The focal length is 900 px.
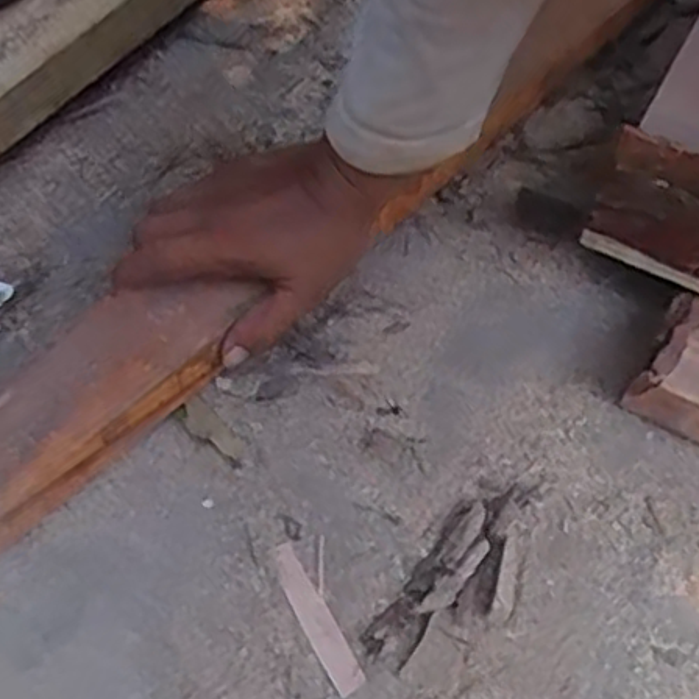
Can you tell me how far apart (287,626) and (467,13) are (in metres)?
0.31

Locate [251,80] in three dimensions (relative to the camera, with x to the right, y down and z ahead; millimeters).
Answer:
(-71, -196, 662)

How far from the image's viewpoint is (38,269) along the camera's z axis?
0.56 meters

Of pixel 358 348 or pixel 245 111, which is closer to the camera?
pixel 358 348

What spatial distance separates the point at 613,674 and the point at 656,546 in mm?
77

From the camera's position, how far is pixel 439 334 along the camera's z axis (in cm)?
55.5

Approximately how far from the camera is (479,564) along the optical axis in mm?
469

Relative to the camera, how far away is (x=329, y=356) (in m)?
0.54

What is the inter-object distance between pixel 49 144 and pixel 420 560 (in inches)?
14.57

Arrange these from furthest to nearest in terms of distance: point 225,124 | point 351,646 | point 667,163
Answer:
point 225,124
point 667,163
point 351,646

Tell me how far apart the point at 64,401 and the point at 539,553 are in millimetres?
265

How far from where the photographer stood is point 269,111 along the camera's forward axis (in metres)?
0.65

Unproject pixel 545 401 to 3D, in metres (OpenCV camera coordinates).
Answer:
(0.116, 0.031, 0.534)

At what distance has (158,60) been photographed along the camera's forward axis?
66.6cm

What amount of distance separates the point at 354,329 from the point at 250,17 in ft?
0.96

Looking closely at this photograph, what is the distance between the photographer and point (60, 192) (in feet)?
1.95

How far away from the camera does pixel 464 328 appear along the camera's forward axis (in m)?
0.56

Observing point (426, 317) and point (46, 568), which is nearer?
point (46, 568)

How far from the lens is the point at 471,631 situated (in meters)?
0.46

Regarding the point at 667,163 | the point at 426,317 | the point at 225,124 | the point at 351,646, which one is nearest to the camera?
the point at 351,646

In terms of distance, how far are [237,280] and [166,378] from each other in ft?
0.22

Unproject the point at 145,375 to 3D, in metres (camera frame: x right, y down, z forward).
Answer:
(-0.109, 0.014, 0.483)
